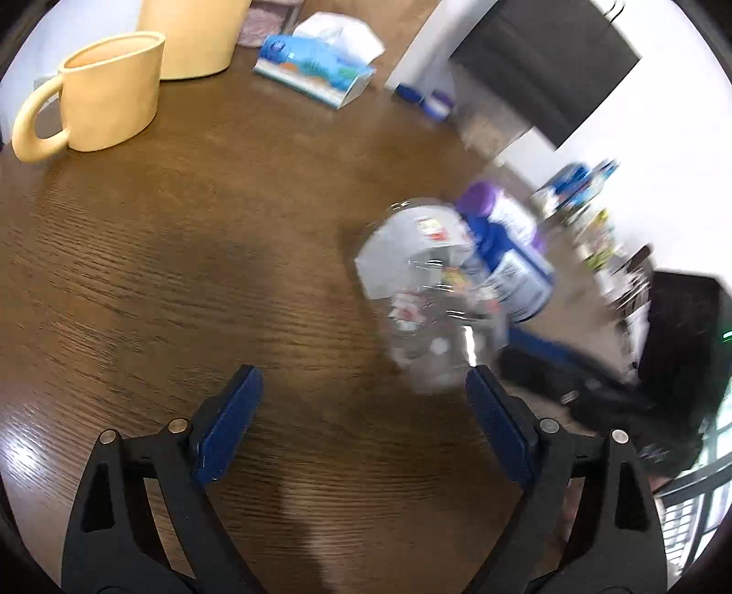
tissue box position in the image ... (316,69)
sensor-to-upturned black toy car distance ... No upturned black toy car visible
